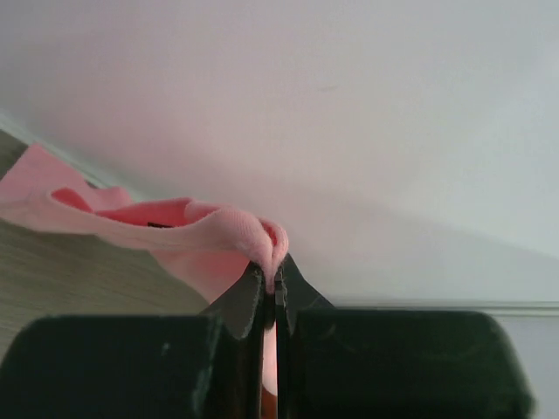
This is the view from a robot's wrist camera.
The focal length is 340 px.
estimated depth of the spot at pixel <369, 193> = 49.0 cm.
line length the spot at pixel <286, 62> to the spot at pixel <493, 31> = 16.4 cm.
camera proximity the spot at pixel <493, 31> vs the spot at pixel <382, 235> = The spot at pixel <493, 31>.
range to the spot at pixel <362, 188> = 47.8 cm.
